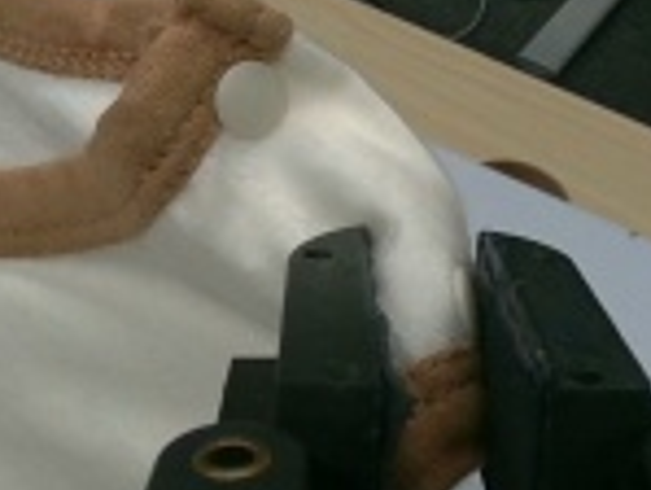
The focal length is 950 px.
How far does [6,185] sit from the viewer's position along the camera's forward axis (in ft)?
0.411

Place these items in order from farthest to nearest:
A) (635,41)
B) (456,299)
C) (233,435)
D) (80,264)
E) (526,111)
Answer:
(635,41), (526,111), (80,264), (456,299), (233,435)

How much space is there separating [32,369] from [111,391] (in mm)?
12

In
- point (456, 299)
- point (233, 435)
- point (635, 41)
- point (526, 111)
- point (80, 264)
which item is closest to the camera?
point (233, 435)

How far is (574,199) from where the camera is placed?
41.9cm

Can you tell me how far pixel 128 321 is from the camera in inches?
4.85

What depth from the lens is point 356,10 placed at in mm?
500

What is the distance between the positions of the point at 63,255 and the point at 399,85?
354 millimetres

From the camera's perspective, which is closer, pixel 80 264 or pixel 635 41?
pixel 80 264

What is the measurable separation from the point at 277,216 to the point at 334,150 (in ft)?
0.034

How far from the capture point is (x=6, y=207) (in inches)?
4.92

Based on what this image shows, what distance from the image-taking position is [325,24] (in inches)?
19.25

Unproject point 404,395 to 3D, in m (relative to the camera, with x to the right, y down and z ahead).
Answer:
(0.008, 0.015, 0.095)

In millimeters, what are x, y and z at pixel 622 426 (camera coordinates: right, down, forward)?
(23, 14, 74)

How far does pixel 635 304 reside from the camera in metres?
0.351

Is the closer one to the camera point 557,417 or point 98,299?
point 557,417

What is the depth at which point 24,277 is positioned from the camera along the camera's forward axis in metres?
0.126

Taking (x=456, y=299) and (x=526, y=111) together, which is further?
(x=526, y=111)

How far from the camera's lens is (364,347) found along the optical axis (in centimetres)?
8.0

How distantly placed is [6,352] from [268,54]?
2.18 inches

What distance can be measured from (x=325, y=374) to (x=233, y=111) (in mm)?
43

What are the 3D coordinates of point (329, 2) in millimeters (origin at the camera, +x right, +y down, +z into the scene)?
(2, -128, 503)

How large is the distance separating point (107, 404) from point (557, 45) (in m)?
1.450
